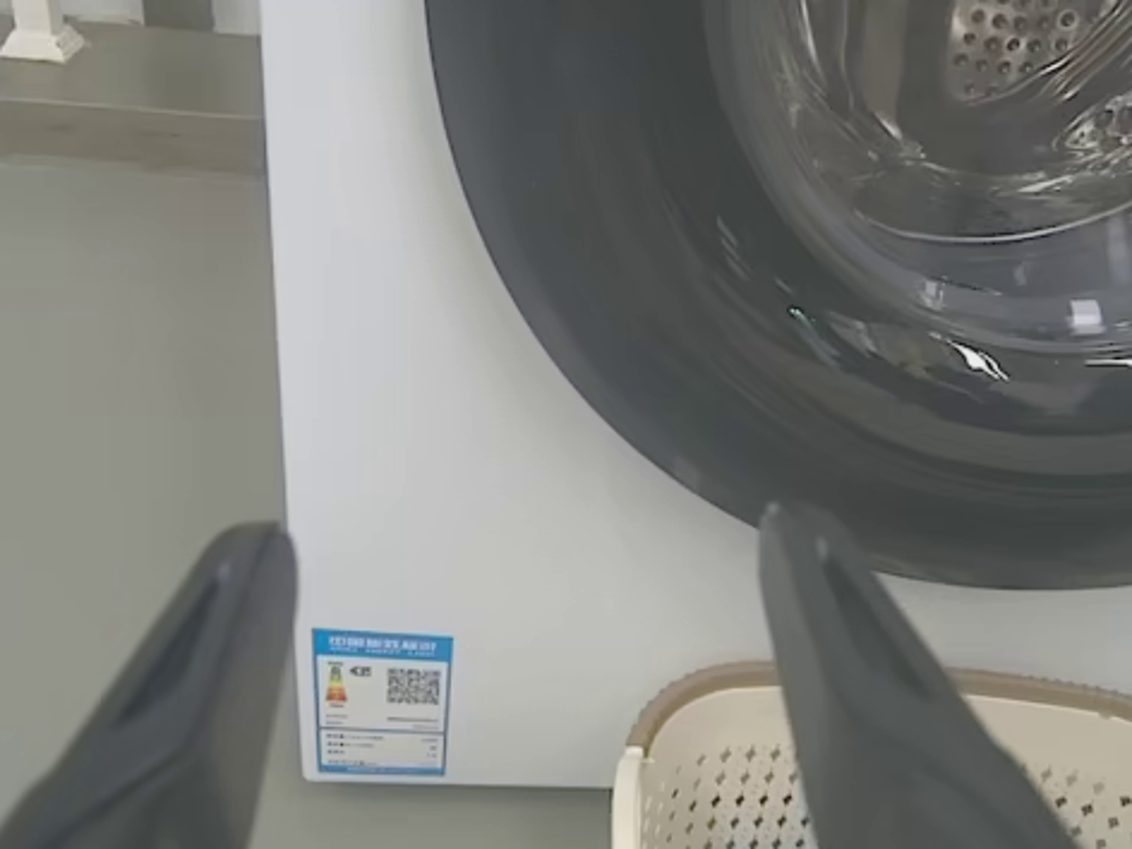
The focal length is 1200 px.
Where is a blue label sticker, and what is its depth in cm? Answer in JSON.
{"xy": [384, 675], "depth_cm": 52.2}
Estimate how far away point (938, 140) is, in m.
0.449
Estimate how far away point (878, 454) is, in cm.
44.0
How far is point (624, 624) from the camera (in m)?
0.518
